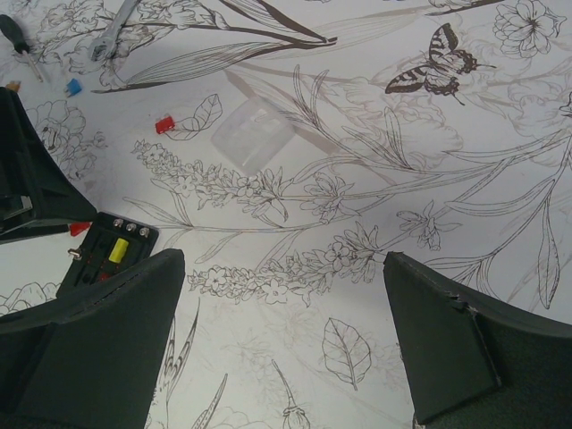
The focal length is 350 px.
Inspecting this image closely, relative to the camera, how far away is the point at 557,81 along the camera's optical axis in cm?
28.2

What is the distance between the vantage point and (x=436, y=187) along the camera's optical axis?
275 mm

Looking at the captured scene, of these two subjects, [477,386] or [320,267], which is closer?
[477,386]

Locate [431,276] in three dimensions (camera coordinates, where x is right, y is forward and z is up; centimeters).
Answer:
(4.6, 11.2, -1.9)

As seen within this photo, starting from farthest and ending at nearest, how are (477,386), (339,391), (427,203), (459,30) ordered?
(459,30) → (427,203) → (339,391) → (477,386)

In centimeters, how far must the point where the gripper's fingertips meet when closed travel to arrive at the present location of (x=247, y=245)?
14.6

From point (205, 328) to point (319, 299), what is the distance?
0.094 metres

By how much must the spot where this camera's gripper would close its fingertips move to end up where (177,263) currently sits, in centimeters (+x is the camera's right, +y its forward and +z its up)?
(-3.9, -0.9, -0.1)

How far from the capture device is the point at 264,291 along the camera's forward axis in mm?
277

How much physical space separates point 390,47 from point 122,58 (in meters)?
0.295

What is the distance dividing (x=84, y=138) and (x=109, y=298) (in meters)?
0.346

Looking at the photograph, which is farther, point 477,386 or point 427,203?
point 427,203

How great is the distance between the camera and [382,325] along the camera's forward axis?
0.822ft

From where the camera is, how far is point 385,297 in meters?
0.256

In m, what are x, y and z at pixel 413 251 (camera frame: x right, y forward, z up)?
(0.093, 0.263, -0.026)

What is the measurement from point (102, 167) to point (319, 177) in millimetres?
222

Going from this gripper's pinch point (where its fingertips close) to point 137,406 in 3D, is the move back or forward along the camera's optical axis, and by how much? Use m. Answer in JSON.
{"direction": "back", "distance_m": 0.045}

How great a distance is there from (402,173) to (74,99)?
366 mm

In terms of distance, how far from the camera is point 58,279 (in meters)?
0.321

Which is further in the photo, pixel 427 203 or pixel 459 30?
pixel 459 30

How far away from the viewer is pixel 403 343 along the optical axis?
12.7 centimetres

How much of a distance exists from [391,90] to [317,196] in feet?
0.386

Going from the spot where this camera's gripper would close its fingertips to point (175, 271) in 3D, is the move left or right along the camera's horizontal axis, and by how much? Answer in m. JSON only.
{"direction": "left", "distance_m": 0.039}

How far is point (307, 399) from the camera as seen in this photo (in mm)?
245

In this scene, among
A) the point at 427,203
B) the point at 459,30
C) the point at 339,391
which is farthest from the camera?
the point at 459,30

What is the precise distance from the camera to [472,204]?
10.42 inches

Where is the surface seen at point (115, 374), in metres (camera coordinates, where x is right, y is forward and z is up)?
(-0.045, 0.091, -0.042)
